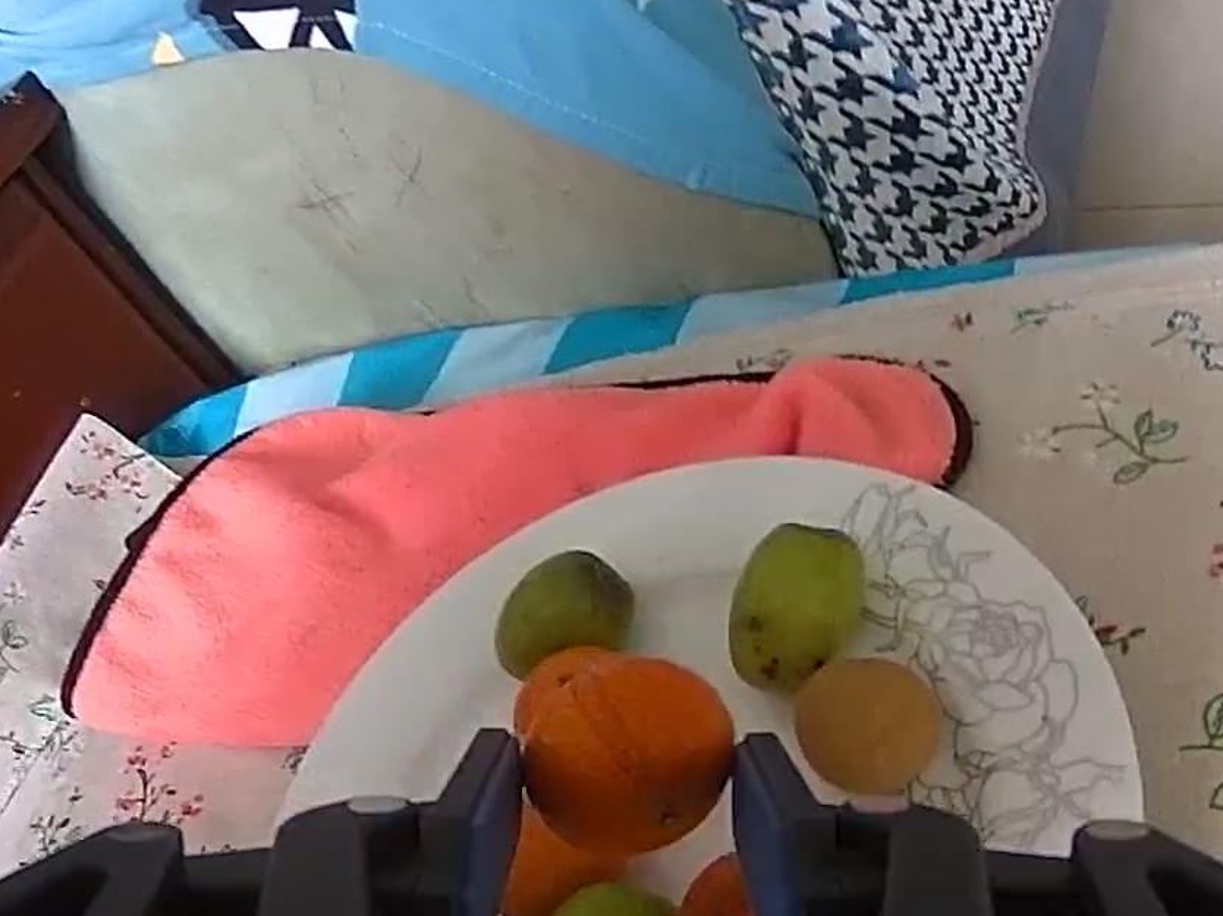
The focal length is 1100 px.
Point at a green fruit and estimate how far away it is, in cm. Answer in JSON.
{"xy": [794, 623], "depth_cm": 22.4}
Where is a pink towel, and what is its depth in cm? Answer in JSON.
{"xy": [288, 556], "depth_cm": 32.8}
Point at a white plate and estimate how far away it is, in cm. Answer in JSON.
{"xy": [1038, 755], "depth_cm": 19.4}
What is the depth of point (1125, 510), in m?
0.233
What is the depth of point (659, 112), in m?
0.326
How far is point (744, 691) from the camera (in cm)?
24.3
